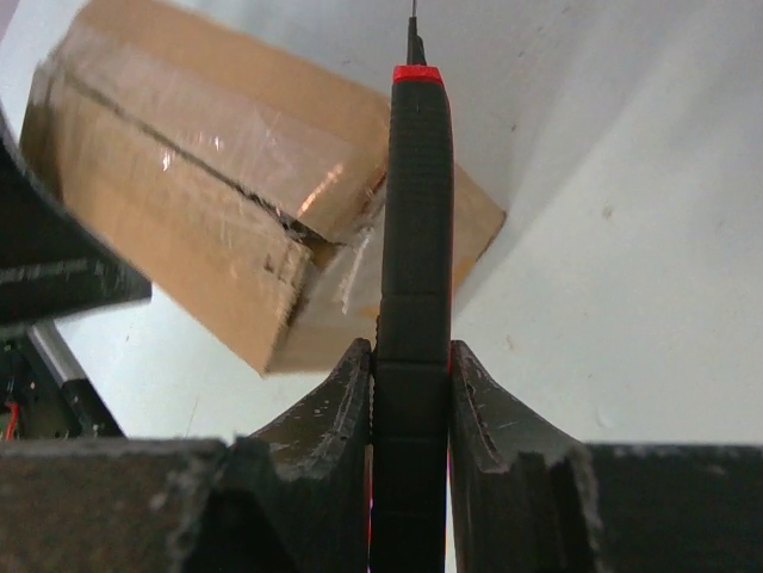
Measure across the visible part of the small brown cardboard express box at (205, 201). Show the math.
Actual span ≈ 9.6 cm
Edge pixels: (166, 291), (274, 48)
Span in pixels = √((274 - 166)² + (291 - 48)²) = 266 px
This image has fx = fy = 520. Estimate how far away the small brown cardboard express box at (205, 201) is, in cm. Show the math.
Depth = focal length × actual span / span in pixels = 520 × 9.6 / 266 = 18.8 cm
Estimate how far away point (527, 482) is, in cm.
4.3
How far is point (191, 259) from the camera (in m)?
0.178
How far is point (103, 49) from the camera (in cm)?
20.7
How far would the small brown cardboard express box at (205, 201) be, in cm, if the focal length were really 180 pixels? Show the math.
Depth = focal length × actual span / span in pixels = 180 × 9.6 / 266 = 6.5 cm
